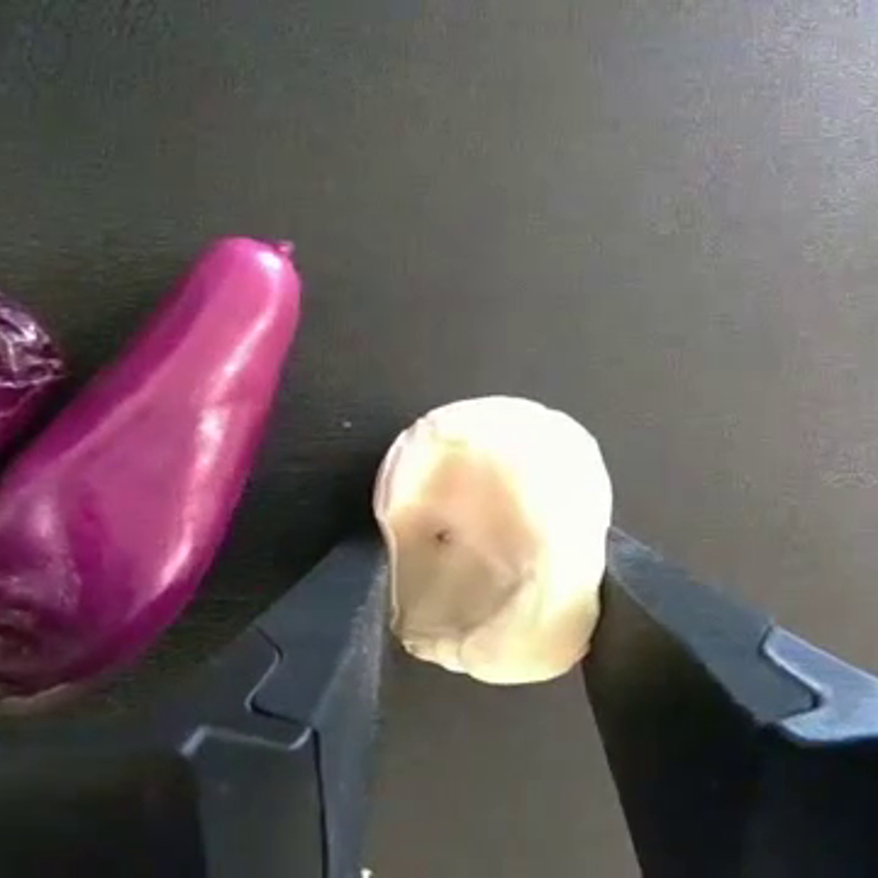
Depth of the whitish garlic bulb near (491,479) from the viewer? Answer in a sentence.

The whitish garlic bulb near (491,479) sits about 9.4 cm away.

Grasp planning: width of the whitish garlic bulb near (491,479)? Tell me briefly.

Probably around 2.6 cm.

